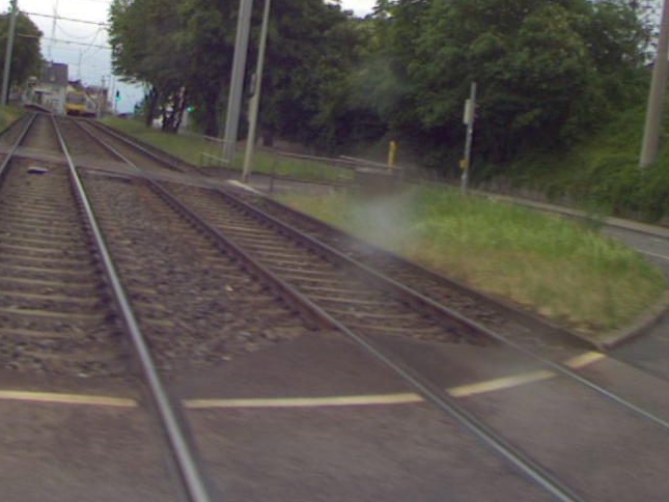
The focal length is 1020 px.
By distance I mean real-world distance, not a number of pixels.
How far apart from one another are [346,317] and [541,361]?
89.3 inches

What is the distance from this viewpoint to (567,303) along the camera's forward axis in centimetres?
1066

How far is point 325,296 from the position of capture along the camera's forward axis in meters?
11.0

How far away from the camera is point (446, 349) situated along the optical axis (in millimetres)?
8129

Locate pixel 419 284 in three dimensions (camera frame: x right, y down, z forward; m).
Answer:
(0.97, 0.36, 12.50)

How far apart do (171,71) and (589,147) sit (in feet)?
63.7

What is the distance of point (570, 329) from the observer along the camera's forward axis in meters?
9.64

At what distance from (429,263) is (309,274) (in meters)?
1.67

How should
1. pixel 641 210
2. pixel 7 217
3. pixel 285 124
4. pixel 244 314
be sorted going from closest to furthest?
1. pixel 244 314
2. pixel 7 217
3. pixel 641 210
4. pixel 285 124

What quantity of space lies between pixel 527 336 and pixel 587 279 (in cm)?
299

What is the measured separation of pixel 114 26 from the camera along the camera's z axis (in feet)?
217

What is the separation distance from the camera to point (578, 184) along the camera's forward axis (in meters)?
41.7

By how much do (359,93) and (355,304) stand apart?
53.5m

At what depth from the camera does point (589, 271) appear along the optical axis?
45.5ft

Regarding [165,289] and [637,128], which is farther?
[637,128]

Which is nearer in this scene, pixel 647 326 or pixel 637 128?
pixel 647 326

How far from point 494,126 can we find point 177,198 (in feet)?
89.5

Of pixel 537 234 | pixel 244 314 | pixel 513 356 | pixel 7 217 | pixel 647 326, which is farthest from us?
pixel 537 234

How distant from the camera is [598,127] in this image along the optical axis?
44124 mm

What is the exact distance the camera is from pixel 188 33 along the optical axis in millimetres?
42125

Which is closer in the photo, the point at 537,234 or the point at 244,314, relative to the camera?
the point at 244,314

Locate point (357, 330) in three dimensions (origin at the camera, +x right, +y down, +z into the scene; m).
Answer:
(0.17, 0.67, 9.43)

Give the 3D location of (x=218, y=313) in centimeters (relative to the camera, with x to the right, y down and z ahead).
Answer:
(-102, 52, 892)
